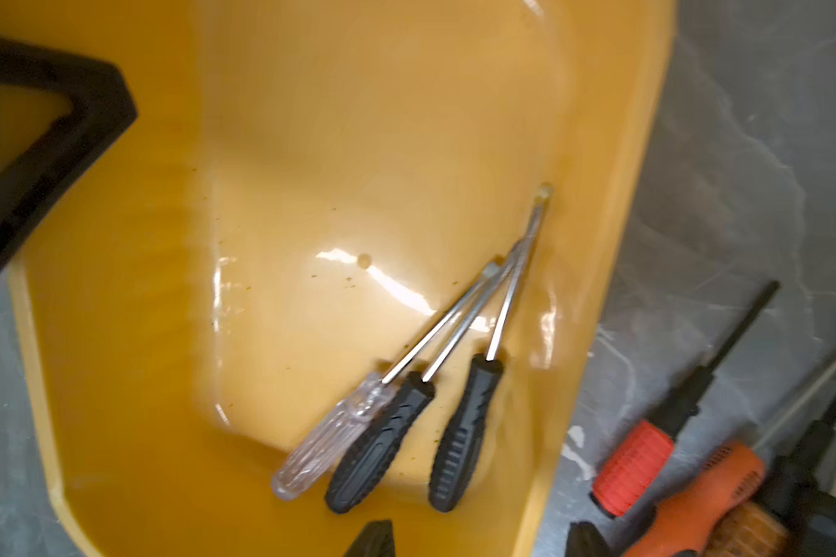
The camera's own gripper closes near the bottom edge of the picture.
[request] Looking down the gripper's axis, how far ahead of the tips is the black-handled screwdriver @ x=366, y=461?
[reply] 7.4 cm
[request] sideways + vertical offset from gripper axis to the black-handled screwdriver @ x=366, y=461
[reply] left: 4.5 cm / down: 5.2 cm
